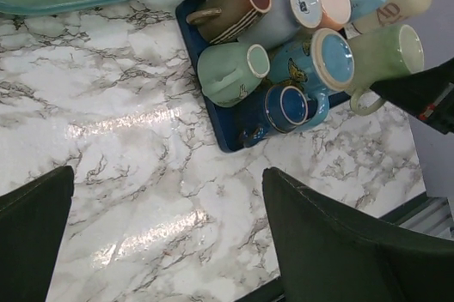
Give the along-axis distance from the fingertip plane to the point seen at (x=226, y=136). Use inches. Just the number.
8.0
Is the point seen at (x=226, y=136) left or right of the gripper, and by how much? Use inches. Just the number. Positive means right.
2.7
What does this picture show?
It shows a group of mugs, several of them in a dark blue tray, on a marbled surface, seen from a camera with dark gripper parts in view.
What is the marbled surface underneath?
A blue tray and mugs
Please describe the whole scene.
A white surface with grey marble veining fills most of the view and reflects some light. Mugs in various colours are crowded together at the top right, around a dark blue tray. Black gripper parts reach in from the bottom and the right side.
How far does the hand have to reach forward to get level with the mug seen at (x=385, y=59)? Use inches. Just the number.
10.6
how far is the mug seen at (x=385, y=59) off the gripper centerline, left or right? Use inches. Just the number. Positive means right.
10.8
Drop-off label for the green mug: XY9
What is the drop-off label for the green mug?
The drop-off label for the green mug is XY9.
